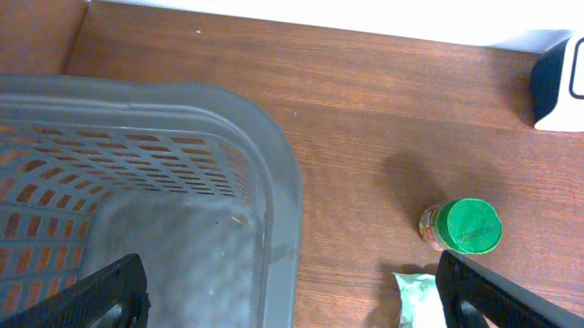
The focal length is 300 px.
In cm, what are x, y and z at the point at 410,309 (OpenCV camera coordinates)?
(16.1, 19.9, 40.4)

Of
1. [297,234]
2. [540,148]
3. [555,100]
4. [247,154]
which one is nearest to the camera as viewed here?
[297,234]

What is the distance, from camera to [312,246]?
428mm

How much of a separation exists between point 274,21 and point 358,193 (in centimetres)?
33.5

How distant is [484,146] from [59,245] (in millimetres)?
612

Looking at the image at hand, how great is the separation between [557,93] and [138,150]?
1.787 ft

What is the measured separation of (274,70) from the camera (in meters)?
0.50

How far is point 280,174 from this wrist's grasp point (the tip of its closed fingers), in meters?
0.08

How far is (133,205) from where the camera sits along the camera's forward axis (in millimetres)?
424

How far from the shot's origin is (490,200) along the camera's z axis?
44.6 cm

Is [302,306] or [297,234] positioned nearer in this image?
[297,234]

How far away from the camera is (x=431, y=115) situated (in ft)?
1.58

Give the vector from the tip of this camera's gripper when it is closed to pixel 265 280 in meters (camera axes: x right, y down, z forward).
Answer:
(-0.013, 0.027, 0.061)

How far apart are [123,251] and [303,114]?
13.04 inches

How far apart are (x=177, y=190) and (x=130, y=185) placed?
61 mm

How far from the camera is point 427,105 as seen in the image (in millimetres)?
484

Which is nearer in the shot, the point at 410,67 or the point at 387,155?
the point at 387,155

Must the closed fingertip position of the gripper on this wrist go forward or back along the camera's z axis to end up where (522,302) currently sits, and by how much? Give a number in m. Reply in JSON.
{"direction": "back", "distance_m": 0.032}

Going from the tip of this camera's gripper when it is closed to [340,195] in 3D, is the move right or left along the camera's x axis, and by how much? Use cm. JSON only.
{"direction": "right", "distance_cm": 7.2}

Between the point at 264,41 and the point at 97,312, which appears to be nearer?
the point at 97,312

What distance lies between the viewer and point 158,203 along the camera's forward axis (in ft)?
1.39

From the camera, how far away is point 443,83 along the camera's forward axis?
494 millimetres

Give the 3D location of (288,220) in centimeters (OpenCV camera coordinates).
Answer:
(-0.2, 3.1, 16.2)

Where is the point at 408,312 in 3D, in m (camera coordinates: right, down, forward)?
(0.158, 0.203, 0.403)

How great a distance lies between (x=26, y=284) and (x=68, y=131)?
20.7 centimetres

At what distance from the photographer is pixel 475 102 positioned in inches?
19.14

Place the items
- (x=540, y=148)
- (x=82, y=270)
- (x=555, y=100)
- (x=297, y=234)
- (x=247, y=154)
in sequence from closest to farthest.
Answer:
(x=297, y=234) < (x=247, y=154) < (x=82, y=270) < (x=555, y=100) < (x=540, y=148)
